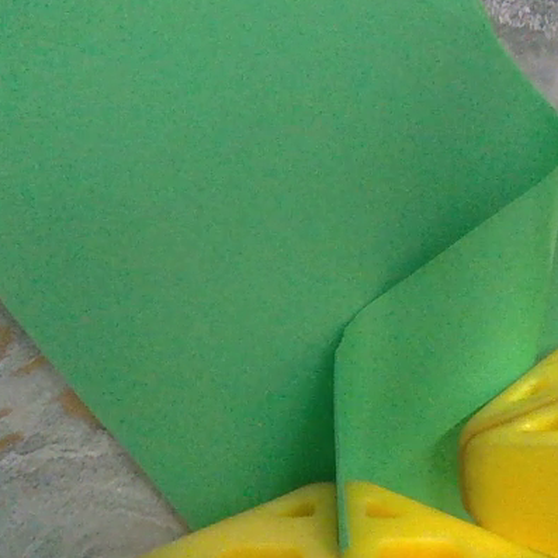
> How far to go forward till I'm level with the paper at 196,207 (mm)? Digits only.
9
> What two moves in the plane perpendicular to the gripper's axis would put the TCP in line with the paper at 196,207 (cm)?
left by 2.1; up by 5.0
